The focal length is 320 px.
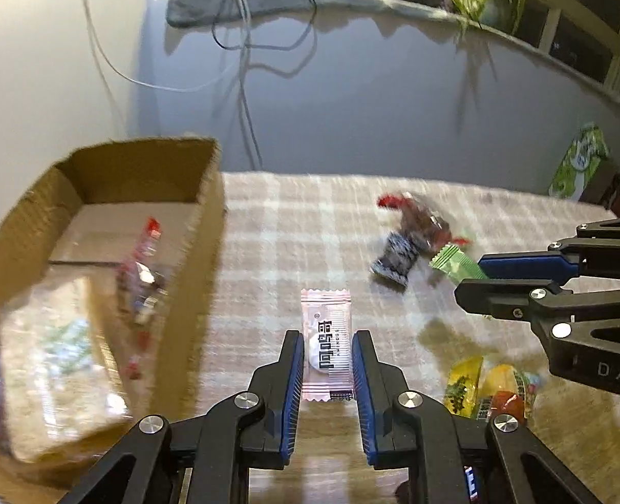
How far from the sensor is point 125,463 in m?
0.051

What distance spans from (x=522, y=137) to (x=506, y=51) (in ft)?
0.858

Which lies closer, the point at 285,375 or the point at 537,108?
the point at 285,375

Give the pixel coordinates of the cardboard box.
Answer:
[211,226]

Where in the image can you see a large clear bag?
[52,359]

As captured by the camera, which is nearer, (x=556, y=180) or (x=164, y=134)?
(x=164, y=134)

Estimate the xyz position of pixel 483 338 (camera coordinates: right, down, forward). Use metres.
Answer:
(0.123, 0.062, 0.194)

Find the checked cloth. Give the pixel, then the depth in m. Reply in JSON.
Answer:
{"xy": [293, 236], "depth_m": 0.249}

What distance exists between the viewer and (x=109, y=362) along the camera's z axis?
0.128 m

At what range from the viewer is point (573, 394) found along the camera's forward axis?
0.511ft

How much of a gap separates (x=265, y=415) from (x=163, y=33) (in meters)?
0.697

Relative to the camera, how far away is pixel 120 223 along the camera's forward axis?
0.240 m

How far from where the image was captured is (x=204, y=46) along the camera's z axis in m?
0.516

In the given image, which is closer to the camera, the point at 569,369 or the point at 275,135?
the point at 569,369

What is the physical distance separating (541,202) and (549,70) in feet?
1.807

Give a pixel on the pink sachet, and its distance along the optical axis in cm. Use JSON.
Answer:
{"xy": [326, 344], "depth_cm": 11.8}

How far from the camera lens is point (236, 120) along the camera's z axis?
644 millimetres

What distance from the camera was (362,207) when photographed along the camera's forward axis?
28.2 centimetres

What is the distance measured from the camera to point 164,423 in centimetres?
6.6

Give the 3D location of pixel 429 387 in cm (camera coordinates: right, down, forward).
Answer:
(7.2, 8.2, 16.8)

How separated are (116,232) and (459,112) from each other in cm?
74.1
